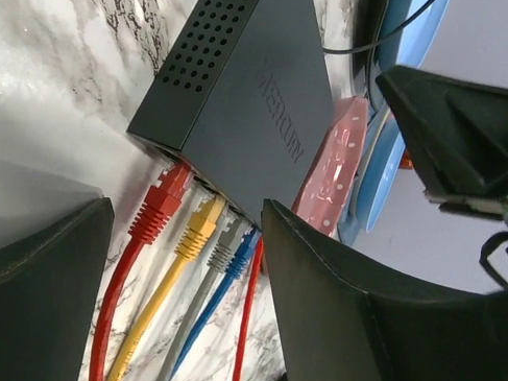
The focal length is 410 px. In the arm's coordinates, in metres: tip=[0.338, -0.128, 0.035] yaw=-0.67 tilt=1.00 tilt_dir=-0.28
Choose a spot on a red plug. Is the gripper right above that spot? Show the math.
Red plug: pixel (162, 203)
Where the gripper would land: (149, 198)
Gap right in the image: about 0.003 m
Gap up in the image: about -0.003 m
Image right, in the arm's axes = (cos(yaw), sin(yaw)) = (cos(-0.67), sin(-0.67)) = (0.784, -0.621)
Image up, in the arm's axes = (-sin(yaw), cos(yaw)) = (0.621, 0.784)
Move = gap right * image right + gap up * image up = 0.003 * (0.784, -0.621) + (-0.003) * (0.621, 0.784) = (0.000, -0.004) m
Target = tip + move = (0.338, -0.128) + (0.000, -0.004) = (0.338, -0.132) m
Length of the move = sqrt(0.000^2 + (-0.004)^2) = 0.004 m
Lined up (within 0.02 m)? 0.004 < 0.02, so yes
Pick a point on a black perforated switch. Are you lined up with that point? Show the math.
Black perforated switch: pixel (238, 100)
Where the gripper would land: (149, 198)
Gap right in the image: about 0.039 m
Gap up in the image: about 0.030 m
Image right, in the arm's axes = (cos(yaw), sin(yaw)) = (cos(-0.67), sin(-0.67)) = (0.784, -0.621)
Image up, in the arm's axes = (-sin(yaw), cos(yaw)) = (0.621, 0.784)
Move = gap right * image right + gap up * image up = 0.039 * (0.784, -0.621) + 0.030 * (0.621, 0.784) = (0.049, -0.001) m
Target = tip + move = (0.338, -0.128) + (0.049, -0.001) = (0.387, -0.129) m
Length of the move = sqrt(0.049^2 + (-0.001)^2) = 0.049 m
Lined up (within 0.02 m)? 0.049 >= 0.02, so no
